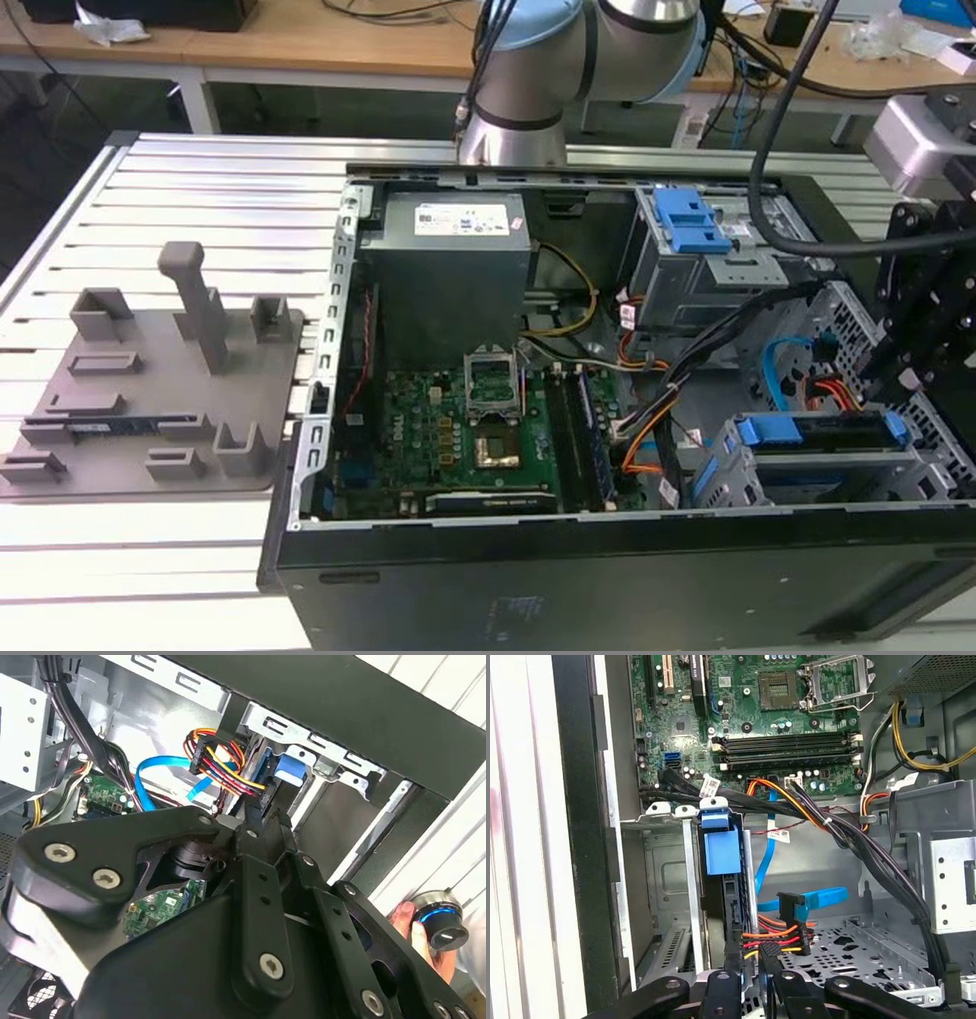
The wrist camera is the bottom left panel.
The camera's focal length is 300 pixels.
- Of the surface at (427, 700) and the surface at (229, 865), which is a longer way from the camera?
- The surface at (427, 700).
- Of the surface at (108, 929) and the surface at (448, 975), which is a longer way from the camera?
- The surface at (448, 975).
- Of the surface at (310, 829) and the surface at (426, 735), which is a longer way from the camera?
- The surface at (310, 829).
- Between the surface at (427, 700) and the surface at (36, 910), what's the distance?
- 173 mm.
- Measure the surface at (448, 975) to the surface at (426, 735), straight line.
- 434 mm.
